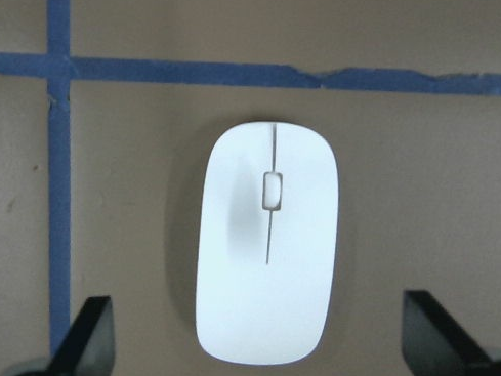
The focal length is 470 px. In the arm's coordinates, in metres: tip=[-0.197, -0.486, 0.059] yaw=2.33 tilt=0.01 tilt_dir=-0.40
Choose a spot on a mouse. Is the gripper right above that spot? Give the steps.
Mouse: pixel (266, 239)
Where the gripper would land: (249, 263)
Error right in the picture ≈ 0.008 m
Error up in the picture ≈ 0.010 m
Picture right, in the arm's axes = (cos(yaw), sin(yaw)) = (cos(2.33), sin(2.33)) = (-0.688, 0.725)
Picture up, in the arm's axes = (-sin(yaw), cos(yaw)) = (-0.725, -0.688)
Move = error right · picture right + error up · picture up = 0.008 · (-0.688, 0.725) + 0.010 · (-0.725, -0.688) = (-0.013, -0.001) m
Goal = tip + move = (-0.197, -0.486) + (-0.013, -0.001) = (-0.210, -0.487) m
Length of the move = √((-0.013)² + (-0.001)²) = 0.013 m
Lined up (within 0.02 m)? 0.013 < 0.02, so yes
